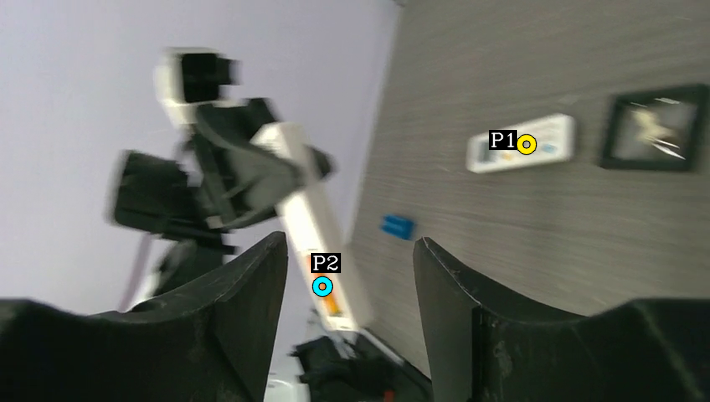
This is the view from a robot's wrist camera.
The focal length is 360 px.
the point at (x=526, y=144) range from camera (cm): 40.9
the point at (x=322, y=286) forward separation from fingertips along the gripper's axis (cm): 3.2
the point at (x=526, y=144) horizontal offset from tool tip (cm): 19.4 right
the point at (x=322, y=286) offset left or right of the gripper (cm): 2.1 left
